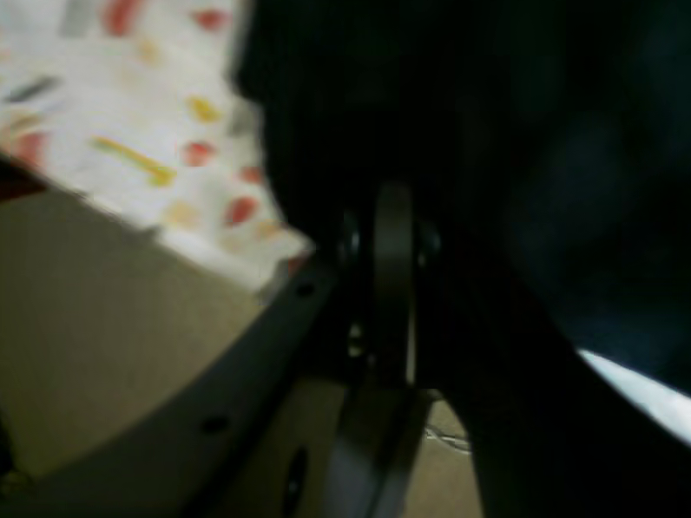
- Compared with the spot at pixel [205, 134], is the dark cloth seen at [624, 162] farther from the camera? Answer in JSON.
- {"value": false}
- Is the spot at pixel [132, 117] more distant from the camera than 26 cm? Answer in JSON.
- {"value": false}
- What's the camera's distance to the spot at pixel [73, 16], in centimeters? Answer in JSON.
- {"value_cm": 16}
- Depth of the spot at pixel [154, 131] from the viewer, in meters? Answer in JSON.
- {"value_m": 0.16}
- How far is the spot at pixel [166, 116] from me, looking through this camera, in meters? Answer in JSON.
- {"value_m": 0.16}
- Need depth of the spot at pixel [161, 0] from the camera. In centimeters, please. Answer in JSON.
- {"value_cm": 15}
